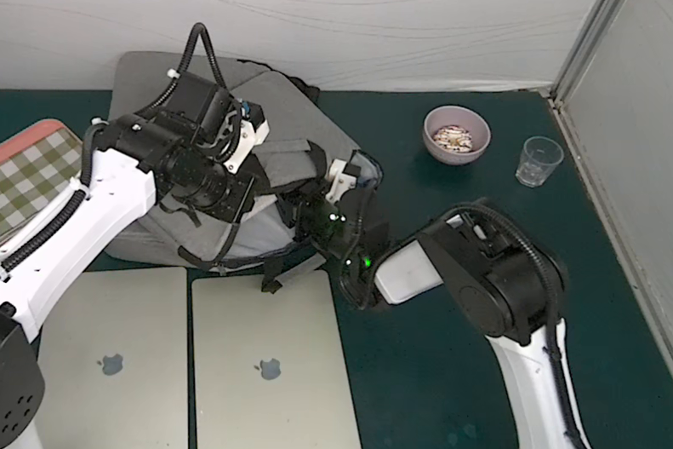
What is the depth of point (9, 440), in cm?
48.7
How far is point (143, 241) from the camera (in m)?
0.94
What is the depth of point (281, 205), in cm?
95.6
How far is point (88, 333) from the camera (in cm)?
91.4
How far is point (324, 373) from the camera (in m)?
0.88
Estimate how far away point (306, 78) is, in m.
1.24
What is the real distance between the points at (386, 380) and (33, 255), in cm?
59.3
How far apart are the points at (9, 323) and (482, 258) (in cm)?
44.1
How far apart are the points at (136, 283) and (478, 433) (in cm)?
52.9
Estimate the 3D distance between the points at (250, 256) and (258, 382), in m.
0.17
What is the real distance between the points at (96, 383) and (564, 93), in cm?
103.3
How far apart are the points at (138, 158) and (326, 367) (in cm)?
48.2
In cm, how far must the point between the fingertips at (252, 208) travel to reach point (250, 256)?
11.8
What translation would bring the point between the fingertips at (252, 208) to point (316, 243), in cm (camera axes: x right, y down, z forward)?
9.6, 5.9, 8.0
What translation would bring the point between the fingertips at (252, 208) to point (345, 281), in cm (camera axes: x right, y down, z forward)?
12.8, 10.3, 2.4
